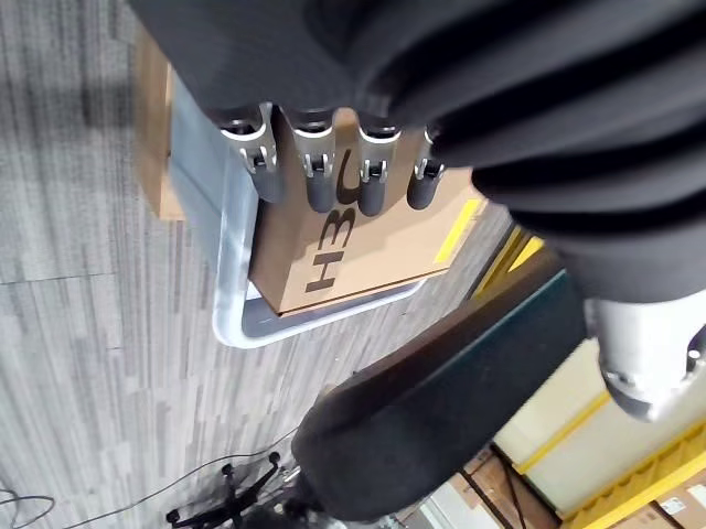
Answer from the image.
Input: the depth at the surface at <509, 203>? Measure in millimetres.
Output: 84 mm.
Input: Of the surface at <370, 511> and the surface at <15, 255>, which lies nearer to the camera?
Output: the surface at <370, 511>
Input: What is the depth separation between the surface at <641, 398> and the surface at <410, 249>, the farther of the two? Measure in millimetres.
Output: The surface at <410, 249> sits 274 mm further back.
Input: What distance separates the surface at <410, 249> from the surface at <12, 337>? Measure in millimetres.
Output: They're about 884 mm apart.
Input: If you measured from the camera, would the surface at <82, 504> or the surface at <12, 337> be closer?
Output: The surface at <12, 337> is nearer.
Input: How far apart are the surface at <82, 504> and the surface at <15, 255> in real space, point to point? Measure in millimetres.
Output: My estimate is 1085 mm.
